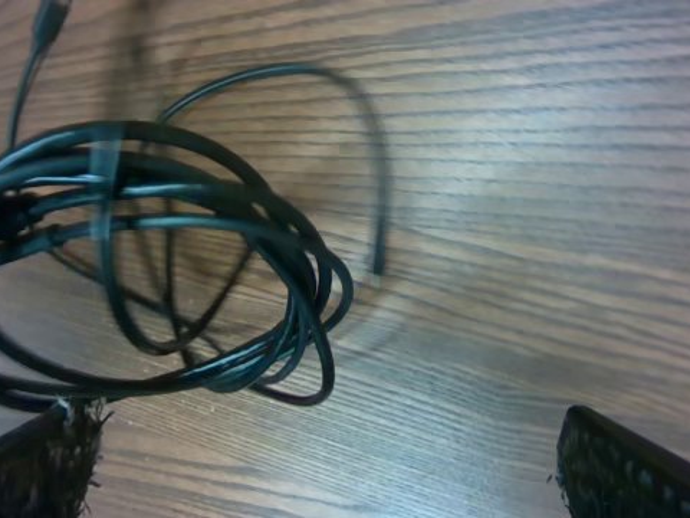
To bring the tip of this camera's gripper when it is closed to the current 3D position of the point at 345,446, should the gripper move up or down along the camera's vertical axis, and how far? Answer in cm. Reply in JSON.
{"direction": "down", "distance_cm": 7.5}

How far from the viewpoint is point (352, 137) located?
254 mm

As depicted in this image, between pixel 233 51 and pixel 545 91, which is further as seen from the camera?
pixel 233 51

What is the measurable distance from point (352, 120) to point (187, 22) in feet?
0.401

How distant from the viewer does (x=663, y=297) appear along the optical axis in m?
0.217

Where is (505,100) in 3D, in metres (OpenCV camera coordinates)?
(0.079, -0.078, 0.230)

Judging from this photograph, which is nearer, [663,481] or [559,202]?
[663,481]

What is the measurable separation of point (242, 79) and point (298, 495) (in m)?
0.251

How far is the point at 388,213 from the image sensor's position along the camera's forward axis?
25.1 centimetres

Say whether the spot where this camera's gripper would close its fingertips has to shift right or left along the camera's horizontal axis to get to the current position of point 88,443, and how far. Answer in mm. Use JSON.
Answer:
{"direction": "left", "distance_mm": 48}

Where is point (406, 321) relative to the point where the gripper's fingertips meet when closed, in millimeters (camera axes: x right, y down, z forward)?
(35, -1, 159)

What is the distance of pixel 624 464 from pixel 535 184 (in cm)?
17.4

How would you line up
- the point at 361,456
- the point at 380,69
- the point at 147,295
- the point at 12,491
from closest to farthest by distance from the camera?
the point at 12,491
the point at 380,69
the point at 361,456
the point at 147,295

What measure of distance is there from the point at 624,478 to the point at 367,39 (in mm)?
230

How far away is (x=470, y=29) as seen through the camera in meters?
0.231

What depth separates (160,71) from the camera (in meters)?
0.285

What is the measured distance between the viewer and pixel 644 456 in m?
0.074

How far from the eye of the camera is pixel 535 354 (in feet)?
0.775

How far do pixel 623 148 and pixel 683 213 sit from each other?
3.9 centimetres

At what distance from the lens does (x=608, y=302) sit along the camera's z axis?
22.4cm

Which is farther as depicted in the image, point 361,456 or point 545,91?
point 361,456

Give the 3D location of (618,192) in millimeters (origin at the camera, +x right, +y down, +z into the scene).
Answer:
(128, -31, 219)

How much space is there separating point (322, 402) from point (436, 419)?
65mm

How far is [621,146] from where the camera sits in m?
0.217

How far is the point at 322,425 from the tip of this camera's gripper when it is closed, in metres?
0.191

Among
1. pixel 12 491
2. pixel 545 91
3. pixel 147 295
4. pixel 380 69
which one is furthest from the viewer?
pixel 147 295

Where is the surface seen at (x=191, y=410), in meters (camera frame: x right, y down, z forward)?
(-0.100, 0.099, 0.301)
